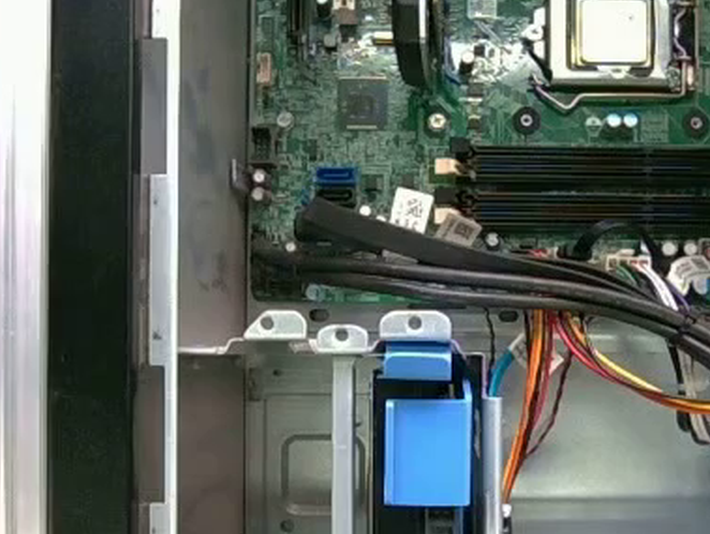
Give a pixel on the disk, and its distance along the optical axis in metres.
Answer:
[424,443], 0.177 metres

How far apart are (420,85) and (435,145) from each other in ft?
0.099

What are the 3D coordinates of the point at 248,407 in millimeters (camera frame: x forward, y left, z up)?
(336, 47, -63)

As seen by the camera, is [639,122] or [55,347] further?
[639,122]

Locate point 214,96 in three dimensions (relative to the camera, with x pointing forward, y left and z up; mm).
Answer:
(294, 51, 63)

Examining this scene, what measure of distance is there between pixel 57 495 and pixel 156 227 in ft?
0.210

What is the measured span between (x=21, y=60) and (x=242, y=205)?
131 mm

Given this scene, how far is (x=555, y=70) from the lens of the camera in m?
0.322

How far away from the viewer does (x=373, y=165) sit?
0.331 m

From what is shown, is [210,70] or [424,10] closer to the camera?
[424,10]

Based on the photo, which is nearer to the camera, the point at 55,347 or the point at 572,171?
the point at 55,347

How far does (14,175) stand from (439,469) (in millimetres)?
275

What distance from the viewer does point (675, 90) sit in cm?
31.8

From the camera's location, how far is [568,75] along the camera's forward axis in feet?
1.056

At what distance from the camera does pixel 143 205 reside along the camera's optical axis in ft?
0.590

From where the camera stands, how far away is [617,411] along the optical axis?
0.324m

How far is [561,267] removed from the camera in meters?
0.256

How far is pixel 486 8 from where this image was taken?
13.17 inches
